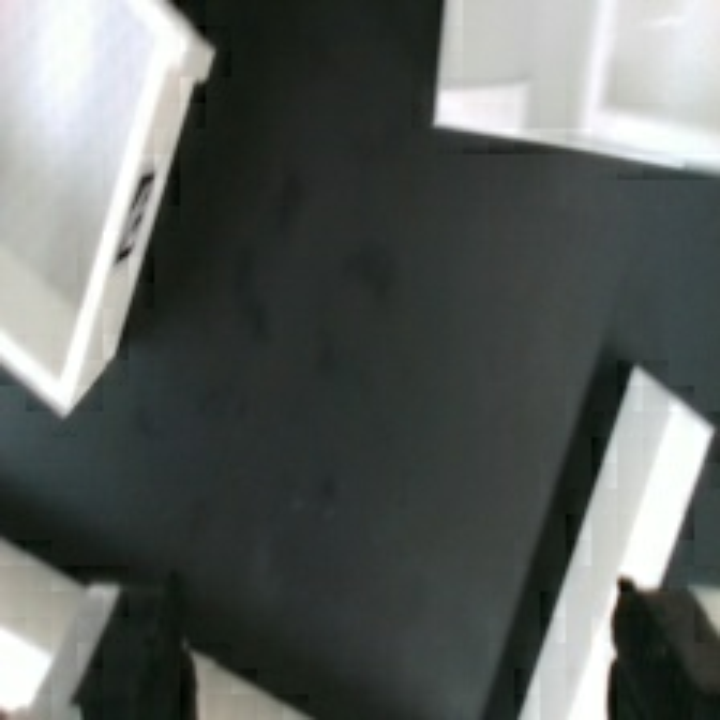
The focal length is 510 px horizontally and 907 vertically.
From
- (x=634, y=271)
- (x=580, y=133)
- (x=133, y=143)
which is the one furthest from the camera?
(x=634, y=271)

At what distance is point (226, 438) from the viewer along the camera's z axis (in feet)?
0.75

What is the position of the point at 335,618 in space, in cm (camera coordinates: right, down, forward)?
(-1.4, 7.2, 24.7)

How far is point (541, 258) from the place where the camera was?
23.2 centimetres

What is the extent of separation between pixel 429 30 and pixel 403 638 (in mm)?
161

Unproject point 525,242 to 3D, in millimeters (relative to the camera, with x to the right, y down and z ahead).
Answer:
(73, -28, 230)

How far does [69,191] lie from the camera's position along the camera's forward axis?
0.21 metres

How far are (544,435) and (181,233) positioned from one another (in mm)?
174

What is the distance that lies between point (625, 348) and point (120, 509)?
23.7 cm

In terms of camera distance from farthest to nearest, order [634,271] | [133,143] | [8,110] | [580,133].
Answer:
[634,271], [8,110], [133,143], [580,133]

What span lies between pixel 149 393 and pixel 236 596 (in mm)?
66

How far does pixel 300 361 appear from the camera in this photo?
22.8cm

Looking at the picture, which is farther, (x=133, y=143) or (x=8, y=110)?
(x=8, y=110)

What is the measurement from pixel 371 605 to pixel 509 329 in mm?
100

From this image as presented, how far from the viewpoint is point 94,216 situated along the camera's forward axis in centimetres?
20.9

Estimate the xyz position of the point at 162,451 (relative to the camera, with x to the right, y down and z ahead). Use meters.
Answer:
(-0.090, 0.024, 0.227)

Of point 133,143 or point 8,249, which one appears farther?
point 8,249

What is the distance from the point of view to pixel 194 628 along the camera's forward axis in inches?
9.47

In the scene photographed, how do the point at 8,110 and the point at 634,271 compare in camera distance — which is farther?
the point at 634,271

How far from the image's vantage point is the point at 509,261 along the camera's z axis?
230mm

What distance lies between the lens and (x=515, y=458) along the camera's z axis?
244 millimetres

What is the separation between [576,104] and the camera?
0.339ft

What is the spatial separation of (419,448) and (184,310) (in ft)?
0.36
